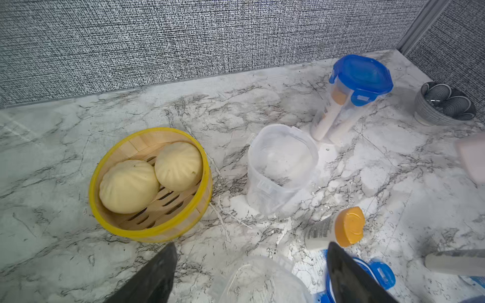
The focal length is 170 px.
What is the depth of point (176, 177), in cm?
24.8
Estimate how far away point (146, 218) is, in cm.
25.1
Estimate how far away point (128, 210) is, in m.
0.234
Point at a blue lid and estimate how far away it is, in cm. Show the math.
Location: (362, 74)
Endpoints: (340, 58), (380, 94)
Size in pixels = √((380 − 340)² + (94 − 58)²) = 54 px
True size ≈ 8.0 cm
Depth = focal length × true size ÷ size in pixels = 170 × 8.0 ÷ 54 = 25.2 cm
